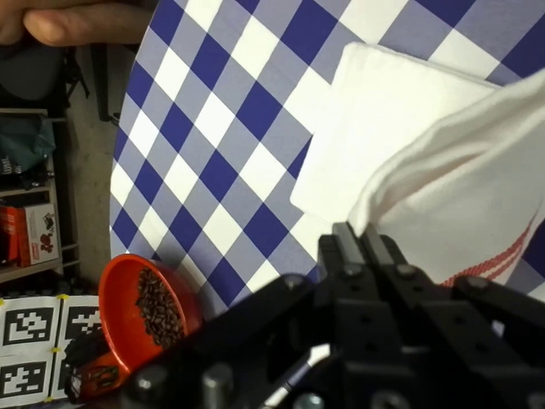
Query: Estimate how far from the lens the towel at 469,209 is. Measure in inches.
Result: 6.0in
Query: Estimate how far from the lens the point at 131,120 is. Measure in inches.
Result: 21.1in
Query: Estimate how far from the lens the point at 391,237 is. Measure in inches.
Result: 6.4in
